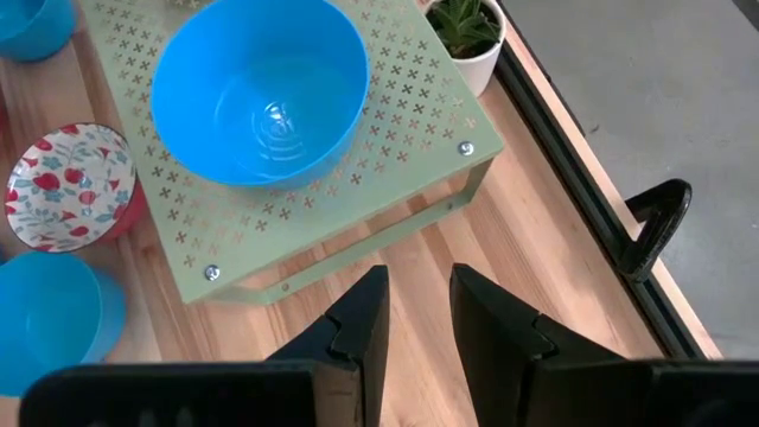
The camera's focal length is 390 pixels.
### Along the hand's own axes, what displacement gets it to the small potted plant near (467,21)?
Right: 2.3 in / up: 3.7 in / forward: 10.4 in

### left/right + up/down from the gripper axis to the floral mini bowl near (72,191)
Left: 12.8 in / down: 2.2 in

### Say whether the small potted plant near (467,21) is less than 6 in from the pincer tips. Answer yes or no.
No

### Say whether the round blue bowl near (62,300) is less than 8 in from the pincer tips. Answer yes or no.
No

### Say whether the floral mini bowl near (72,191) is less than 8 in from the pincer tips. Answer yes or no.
No

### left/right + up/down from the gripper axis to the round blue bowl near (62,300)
Left: 12.7 in / down: 5.8 in

